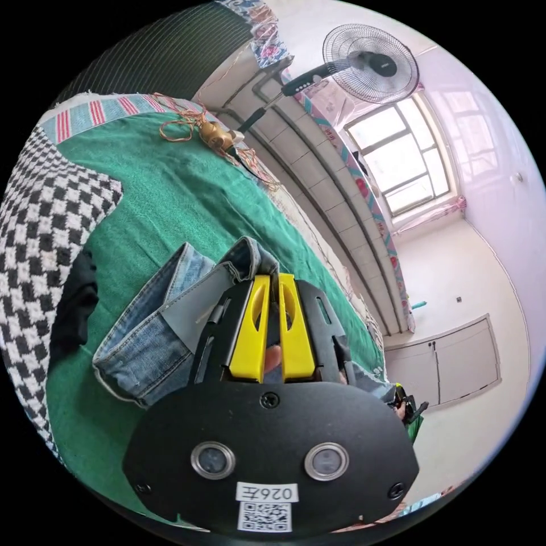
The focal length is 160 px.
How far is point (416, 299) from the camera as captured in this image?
7.447 feet

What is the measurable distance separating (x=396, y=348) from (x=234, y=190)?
3157 mm

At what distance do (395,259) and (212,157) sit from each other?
1.723m

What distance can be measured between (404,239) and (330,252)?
376.6 cm

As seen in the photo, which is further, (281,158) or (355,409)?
(281,158)

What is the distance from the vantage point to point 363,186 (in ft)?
3.248

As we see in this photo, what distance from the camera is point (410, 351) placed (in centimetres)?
191.0

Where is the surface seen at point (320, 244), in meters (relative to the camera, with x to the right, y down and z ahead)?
(0.205, -0.147, 0.687)

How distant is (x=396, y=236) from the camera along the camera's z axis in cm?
305.7

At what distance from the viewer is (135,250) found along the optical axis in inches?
6.70

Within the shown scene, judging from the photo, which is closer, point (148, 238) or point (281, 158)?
point (148, 238)

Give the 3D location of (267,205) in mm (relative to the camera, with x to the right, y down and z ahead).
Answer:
(-21, -207, 430)

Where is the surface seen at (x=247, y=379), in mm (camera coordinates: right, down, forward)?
(-11, 44, 60)

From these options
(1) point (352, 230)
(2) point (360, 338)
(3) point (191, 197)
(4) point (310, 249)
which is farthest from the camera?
(1) point (352, 230)

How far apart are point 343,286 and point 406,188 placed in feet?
11.998

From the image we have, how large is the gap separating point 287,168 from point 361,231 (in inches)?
32.67

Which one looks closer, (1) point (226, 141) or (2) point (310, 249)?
(1) point (226, 141)

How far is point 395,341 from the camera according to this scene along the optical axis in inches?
86.38

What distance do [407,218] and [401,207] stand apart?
0.282 metres

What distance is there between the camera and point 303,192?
1161 millimetres

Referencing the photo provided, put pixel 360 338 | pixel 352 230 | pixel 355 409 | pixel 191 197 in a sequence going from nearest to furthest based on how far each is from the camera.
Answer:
pixel 355 409
pixel 191 197
pixel 360 338
pixel 352 230

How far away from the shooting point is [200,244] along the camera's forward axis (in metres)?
0.257

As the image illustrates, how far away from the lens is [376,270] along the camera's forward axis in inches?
59.86
